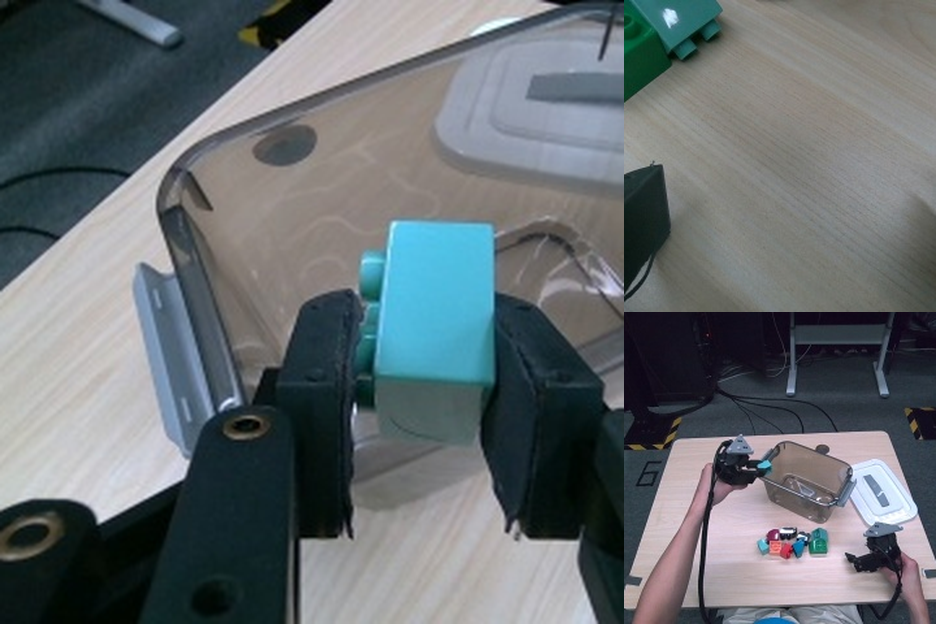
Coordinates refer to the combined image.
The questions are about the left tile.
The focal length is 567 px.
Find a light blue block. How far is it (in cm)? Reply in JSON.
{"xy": [435, 323], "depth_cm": 9.7}
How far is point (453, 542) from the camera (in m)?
0.27
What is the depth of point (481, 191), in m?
0.37
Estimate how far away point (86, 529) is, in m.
0.06
